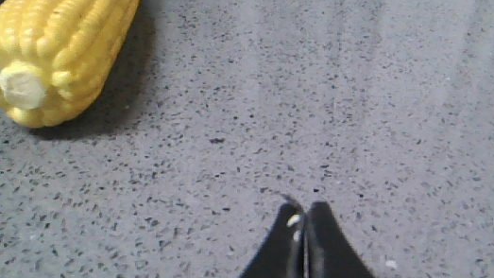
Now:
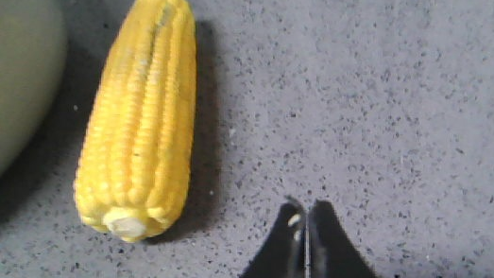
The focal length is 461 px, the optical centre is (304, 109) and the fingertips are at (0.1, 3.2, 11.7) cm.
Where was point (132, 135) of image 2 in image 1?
out of view
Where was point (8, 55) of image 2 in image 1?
out of view
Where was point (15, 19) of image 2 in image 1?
out of view
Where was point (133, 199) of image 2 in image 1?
[41, 48]
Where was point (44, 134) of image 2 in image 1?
out of view
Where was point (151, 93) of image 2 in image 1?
out of view
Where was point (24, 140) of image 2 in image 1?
out of view
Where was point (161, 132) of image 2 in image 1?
[89, 12]
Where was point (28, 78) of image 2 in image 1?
out of view
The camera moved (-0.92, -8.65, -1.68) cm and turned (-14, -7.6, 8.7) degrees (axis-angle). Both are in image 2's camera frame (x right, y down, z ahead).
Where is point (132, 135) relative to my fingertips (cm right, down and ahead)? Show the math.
Match in image 1: out of view, so can't triangulate
Depth by eye ≈ 20.3 cm
Right of the camera = (x - centre x) · depth / focal length = (132 - 304) · 20.3 / 461 = -7.6 cm
Down from the camera = (y - centre y) · depth / focal length = (135 - 109) · 20.3 / 461 = 1.1 cm
From the fingertips = (right, down, depth) - fingertips = (-7.6, 1.1, 20.3) - (0.1, 3.2, 11.7) = (-7.7, -2.1, 8.6) cm
Would the fingertips close on that exact spot? no
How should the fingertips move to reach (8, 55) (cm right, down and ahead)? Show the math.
Match in image 1: out of view, so can't triangulate
Depth by eye ≈ 24.7 cm
Right of the camera ≈ -15.7 cm
Down from the camera ≈ -2.9 cm
From the fingertips = (right, down, depth) - fingertips = (-15.7, -2.9, 24.7) - (0.1, 3.2, 11.7) = (-15.8, -6.1, 13.0) cm
Would the fingertips close on that exact spot? no
